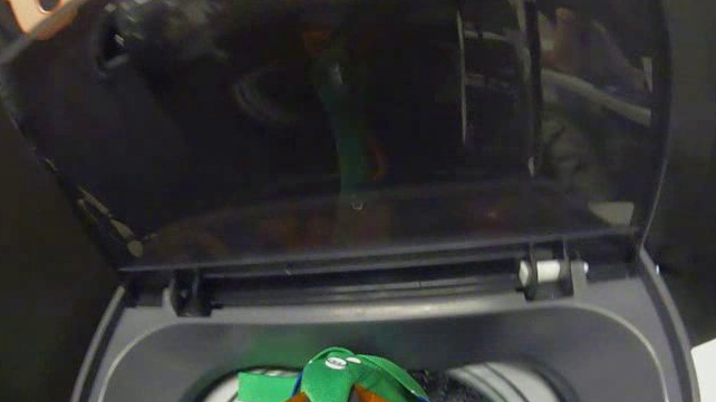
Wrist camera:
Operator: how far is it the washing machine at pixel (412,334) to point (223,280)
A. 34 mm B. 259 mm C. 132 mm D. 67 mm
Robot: C. 132 mm
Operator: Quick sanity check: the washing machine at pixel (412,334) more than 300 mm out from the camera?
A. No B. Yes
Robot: A. No
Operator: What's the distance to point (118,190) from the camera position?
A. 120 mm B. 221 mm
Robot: B. 221 mm
